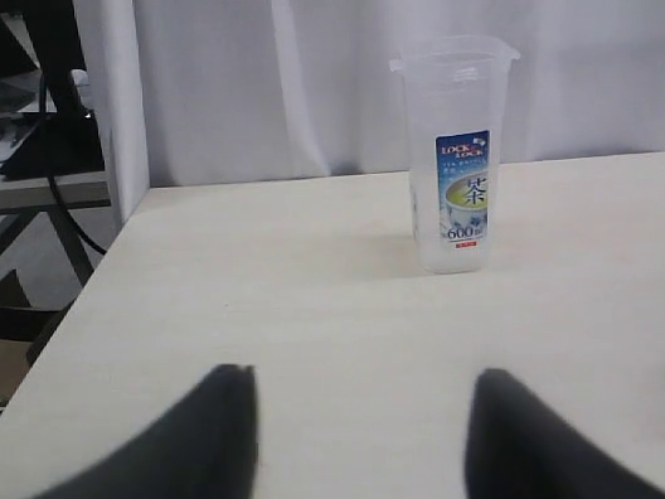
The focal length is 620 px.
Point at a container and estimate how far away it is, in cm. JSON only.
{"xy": [456, 76], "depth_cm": 41.5}
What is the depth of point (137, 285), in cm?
52.2
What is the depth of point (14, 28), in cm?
91.2
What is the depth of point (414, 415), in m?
0.374
